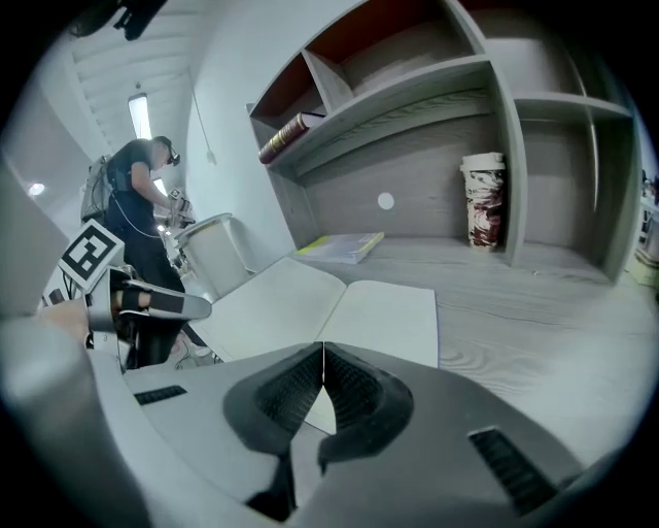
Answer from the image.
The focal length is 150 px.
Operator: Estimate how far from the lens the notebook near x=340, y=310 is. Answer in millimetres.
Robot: 237 mm
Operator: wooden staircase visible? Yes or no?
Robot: no
